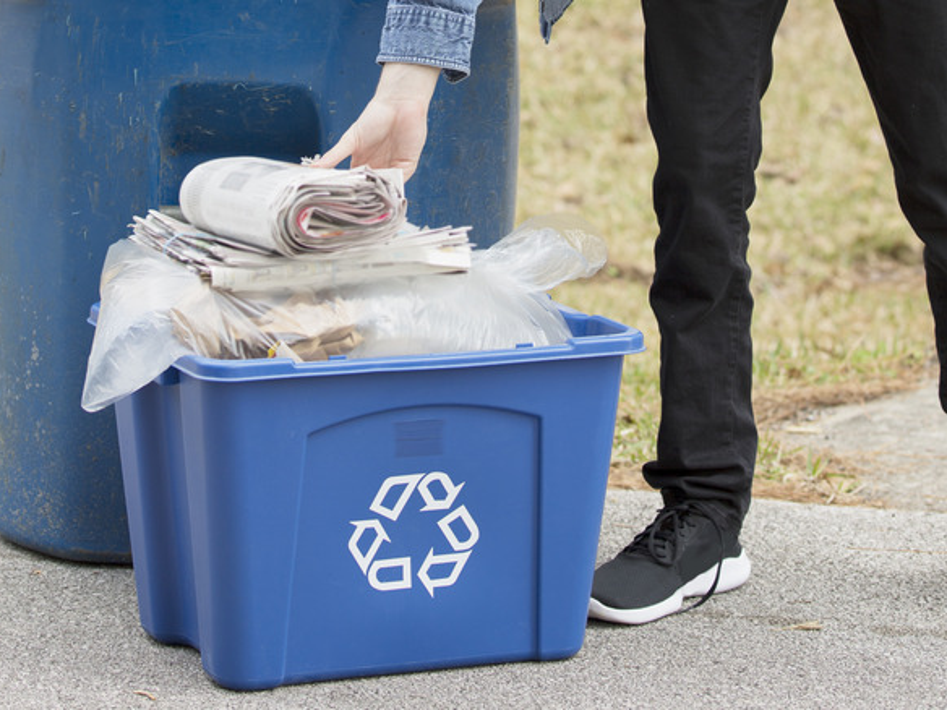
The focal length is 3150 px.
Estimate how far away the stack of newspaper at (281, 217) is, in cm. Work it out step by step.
Edges: (133, 228), (469, 228)
Real size ≈ 37.2 cm
Apparent size = 469 − 133 = 336 px
Distance = focal length × real size ÷ apparent size = 3150 × 37.2 ÷ 336 = 348.8 cm
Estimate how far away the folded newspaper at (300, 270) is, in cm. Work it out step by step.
Edges: (133, 241), (471, 260)
Real size ≈ 37.9 cm
Apparent size = √((471 − 133)² + (260 − 241)²) = 339 px
Distance = focal length × real size ÷ apparent size = 3150 × 37.9 ÷ 339 = 352.2 cm
